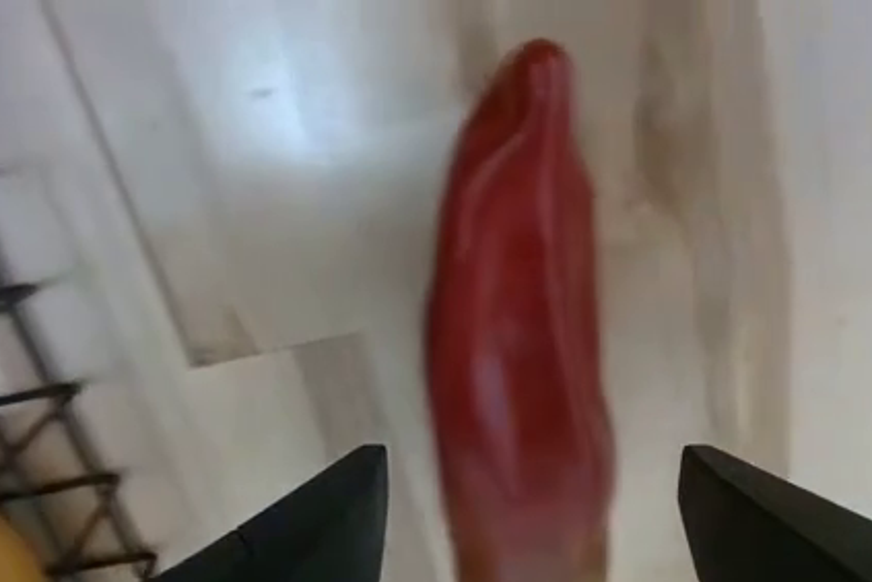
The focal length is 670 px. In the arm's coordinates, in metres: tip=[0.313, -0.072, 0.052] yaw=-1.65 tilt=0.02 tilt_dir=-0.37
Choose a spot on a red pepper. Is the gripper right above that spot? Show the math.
Red pepper: pixel (524, 436)
Spot straight below the gripper: (537, 412)
Offset right in the image ≈ -0.003 m
Offset up in the image ≈ -0.004 m
Image right, in the arm's axes = (cos(yaw), sin(yaw)) = (cos(-1.65), sin(-1.65)) = (-0.079, -0.997)
Image up, in the arm's axes = (-sin(yaw), cos(yaw)) = (0.997, -0.079)
Move = offset right · image right + offset up · image up = -0.003 · (-0.079, -0.997) + (-0.004) · (0.997, -0.079) = (-0.004, 0.003) m
Goal = tip + move = (0.313, -0.072) + (-0.004, 0.003) = (0.309, -0.069) m
Length of the move = √((-0.004)² + 0.003²) = 0.005 m
Lined up (within 0.02 m)? 0.005 < 0.02, so yes
